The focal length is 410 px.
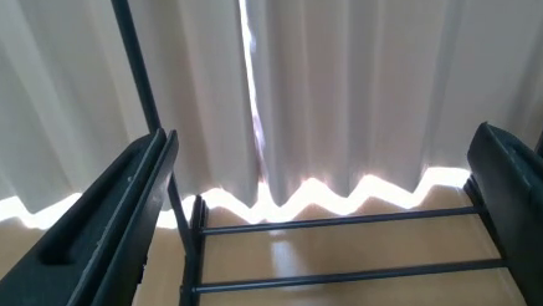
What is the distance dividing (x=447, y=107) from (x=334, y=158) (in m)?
0.30

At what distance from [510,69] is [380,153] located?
1.155 ft

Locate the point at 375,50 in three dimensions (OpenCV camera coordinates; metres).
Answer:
(0.220, -0.218, 0.862)

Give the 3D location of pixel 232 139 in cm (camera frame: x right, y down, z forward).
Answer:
(-9.3, -3.2, 98.8)

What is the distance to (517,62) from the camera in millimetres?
879

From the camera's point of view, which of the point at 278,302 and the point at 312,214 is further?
the point at 312,214

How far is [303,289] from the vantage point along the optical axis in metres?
0.93

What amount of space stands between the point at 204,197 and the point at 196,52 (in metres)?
0.43

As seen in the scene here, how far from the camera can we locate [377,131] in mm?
1003

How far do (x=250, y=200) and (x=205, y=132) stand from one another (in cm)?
22.4

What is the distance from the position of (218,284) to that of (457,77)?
28.33 inches

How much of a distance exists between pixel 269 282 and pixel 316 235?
181 mm

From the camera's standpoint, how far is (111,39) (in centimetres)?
82.5

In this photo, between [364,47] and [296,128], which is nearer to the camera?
[364,47]

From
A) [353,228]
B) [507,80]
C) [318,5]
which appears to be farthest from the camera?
[353,228]

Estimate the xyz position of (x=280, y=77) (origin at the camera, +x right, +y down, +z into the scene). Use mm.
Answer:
(18, -162, 881)

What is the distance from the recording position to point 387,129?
99.4cm

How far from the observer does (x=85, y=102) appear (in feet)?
3.06

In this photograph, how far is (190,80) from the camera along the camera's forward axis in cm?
92.4

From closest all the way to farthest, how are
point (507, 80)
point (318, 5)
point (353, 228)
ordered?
1. point (318, 5)
2. point (507, 80)
3. point (353, 228)

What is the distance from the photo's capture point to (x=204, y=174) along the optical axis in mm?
1105

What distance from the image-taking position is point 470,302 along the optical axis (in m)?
0.86
